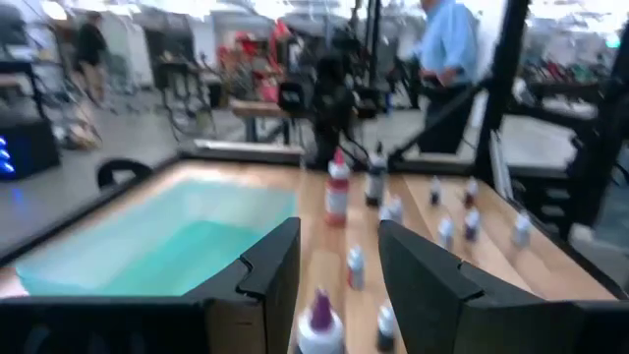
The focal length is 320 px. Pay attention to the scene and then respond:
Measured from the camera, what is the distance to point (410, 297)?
8.2 cm

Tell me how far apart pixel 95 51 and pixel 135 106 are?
82.0cm

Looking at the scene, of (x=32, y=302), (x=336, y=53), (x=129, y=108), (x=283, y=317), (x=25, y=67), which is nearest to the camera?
(x=32, y=302)

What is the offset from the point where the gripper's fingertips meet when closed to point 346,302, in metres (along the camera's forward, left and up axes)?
(0.238, -0.023, -0.114)

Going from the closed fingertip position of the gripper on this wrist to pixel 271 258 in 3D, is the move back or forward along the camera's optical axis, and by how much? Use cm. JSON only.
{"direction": "back", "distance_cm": 3.5}

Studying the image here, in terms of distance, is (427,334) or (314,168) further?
(314,168)

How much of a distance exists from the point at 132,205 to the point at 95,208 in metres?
0.053

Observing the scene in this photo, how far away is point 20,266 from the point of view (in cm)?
37.9

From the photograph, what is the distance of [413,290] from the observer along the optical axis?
0.081 m

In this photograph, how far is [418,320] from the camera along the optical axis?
0.078 meters

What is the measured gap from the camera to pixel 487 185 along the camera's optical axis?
70.9 centimetres

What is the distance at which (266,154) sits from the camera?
83.0 centimetres

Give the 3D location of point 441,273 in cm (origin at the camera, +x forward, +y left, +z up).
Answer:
(7.0, -2.7, -2.0)

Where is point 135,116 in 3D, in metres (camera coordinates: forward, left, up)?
(5.079, 2.914, 1.028)

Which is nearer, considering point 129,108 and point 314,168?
point 314,168

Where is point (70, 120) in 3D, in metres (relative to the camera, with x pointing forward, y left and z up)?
(3.947, 3.087, 0.753)

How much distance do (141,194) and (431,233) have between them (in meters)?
0.525

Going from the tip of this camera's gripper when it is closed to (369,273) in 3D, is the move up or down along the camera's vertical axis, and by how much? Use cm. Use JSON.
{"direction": "down", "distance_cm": 9.7}

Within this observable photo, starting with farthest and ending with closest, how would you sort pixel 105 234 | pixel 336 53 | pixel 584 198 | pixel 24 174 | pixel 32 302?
pixel 24 174, pixel 584 198, pixel 336 53, pixel 105 234, pixel 32 302

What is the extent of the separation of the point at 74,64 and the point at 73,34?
0.362m

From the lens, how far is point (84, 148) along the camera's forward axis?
12.033 feet

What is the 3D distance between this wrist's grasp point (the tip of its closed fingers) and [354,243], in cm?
36.4

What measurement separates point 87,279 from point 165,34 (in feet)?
15.834

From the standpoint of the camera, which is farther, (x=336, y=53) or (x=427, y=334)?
(x=336, y=53)

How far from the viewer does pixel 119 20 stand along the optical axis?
4.257 meters

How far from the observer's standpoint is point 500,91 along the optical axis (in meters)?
0.679

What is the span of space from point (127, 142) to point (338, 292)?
14.227 ft
